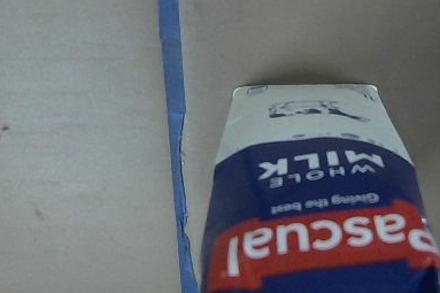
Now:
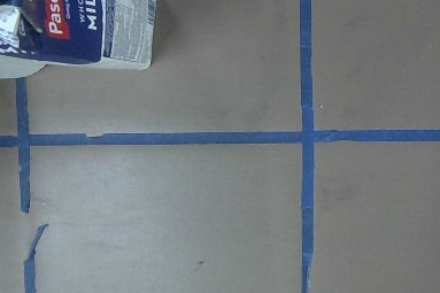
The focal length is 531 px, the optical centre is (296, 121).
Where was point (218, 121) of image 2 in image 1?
out of view
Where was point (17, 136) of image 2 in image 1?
out of view
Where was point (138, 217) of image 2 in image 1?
out of view
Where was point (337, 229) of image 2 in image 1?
[223, 73]
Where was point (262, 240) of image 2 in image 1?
[100, 92]
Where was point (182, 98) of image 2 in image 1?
out of view
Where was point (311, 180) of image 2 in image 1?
out of view
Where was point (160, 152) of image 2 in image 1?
out of view
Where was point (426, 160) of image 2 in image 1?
out of view
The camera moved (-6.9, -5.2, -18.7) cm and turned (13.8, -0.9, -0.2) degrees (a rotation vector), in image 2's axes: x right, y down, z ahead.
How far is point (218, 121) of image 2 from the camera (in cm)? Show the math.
In image 1: out of view, so can't triangulate
Depth ≈ 45.5 cm
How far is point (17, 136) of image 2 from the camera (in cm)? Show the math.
In image 1: out of view, so can't triangulate
Depth ≈ 45.8 cm
